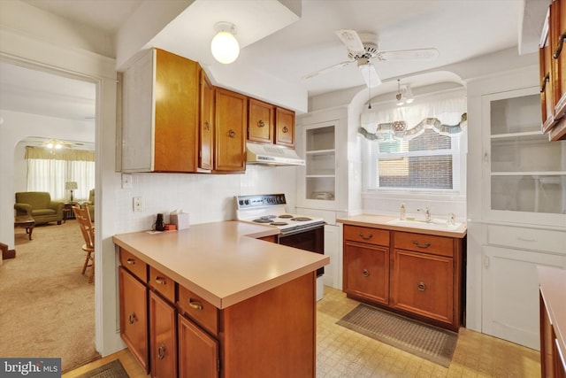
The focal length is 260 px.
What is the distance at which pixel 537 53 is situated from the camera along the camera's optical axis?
76.9 inches

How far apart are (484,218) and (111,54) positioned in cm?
327

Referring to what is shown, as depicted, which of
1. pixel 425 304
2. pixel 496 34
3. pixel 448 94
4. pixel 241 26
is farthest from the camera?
pixel 448 94

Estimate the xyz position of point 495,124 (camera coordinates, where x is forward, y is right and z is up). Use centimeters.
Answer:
(224, 183, 56)

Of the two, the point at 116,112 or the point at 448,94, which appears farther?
the point at 448,94

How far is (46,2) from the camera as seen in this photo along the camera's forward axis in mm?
1577

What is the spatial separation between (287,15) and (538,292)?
266 cm

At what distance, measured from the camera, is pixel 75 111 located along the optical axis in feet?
14.2

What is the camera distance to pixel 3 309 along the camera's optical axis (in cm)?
259

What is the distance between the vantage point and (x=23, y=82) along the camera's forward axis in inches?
120

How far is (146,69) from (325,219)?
7.99 ft

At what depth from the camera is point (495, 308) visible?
2182 millimetres

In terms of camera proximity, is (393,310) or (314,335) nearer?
(314,335)

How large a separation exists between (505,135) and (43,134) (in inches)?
259

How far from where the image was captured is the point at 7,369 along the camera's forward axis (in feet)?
5.43

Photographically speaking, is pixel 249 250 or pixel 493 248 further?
pixel 493 248

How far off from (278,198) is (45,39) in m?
2.44

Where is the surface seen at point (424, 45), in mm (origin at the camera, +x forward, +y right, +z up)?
(2107, 1153, 1164)

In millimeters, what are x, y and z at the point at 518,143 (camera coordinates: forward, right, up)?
(2162, 1964, 376)

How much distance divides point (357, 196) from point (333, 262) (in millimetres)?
875

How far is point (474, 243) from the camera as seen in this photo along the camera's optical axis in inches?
89.3

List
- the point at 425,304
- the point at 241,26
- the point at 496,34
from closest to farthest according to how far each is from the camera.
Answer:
the point at 241,26
the point at 496,34
the point at 425,304

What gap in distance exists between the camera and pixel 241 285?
3.38ft
